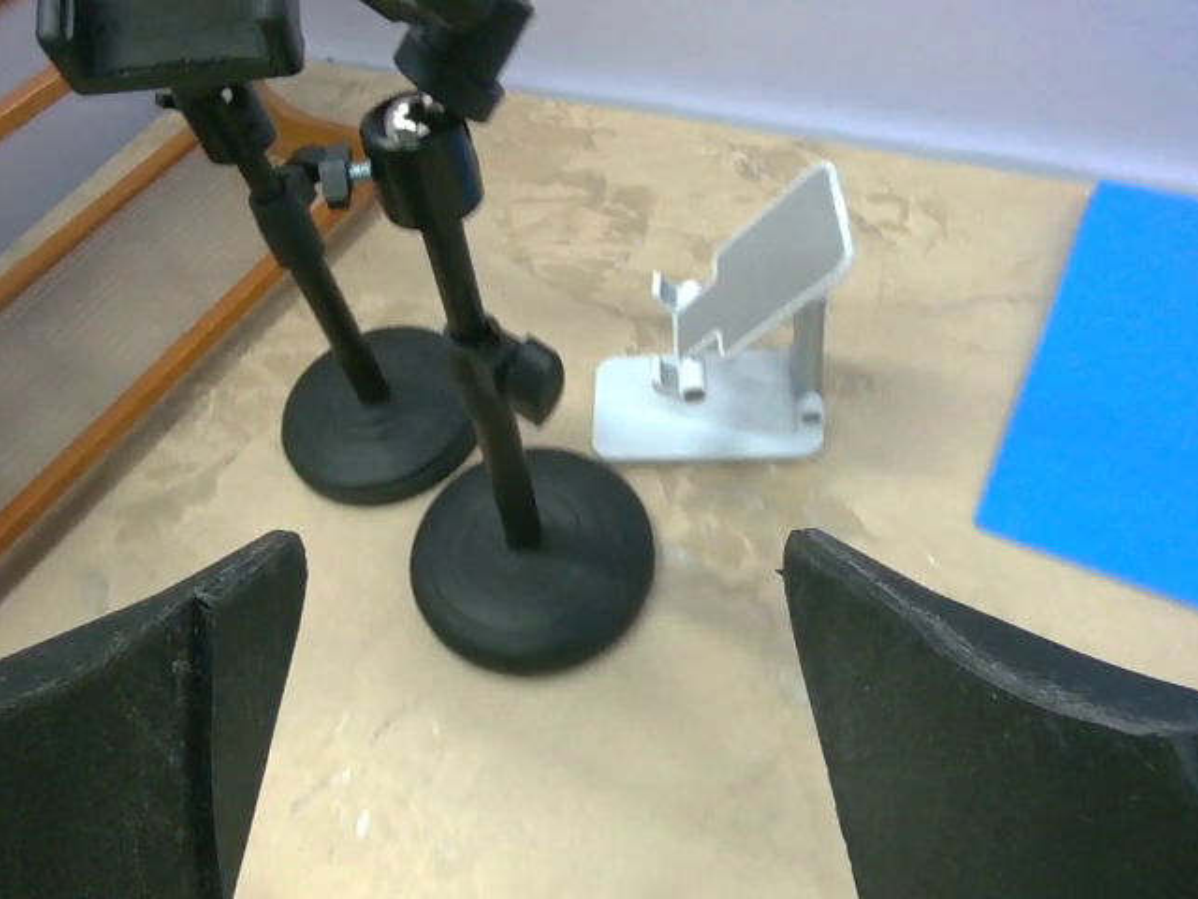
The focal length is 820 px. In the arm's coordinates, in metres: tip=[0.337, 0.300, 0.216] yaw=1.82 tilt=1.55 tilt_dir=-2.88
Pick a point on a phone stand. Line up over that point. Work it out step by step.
Phone stand: at (727, 403)
Spot straight below the gripper: (636, 824)
Error right in the image ≈ 0.058 m
Error up in the image ≈ 0.190 m
Image right, in the arm's axes = (cos(yaw), sin(yaw)) = (cos(1.82), sin(1.82)) = (-0.247, 0.969)
Image up, in the arm's axes = (-sin(yaw), cos(yaw)) = (-0.969, -0.247)
Move = error right * image right + error up * image up = 0.058 * (-0.247, 0.969) + 0.190 * (-0.969, -0.247) = (-0.198, 0.009) m
New position = tip + move = (0.337, 0.300) + (-0.198, 0.009) = (0.139, 0.309) m
Distance to move = sqrt((-0.198)^2 + 0.009^2) = 0.198 m
Lined up to begin with (within 0.02 m)? 0.198 >= 0.02, so no
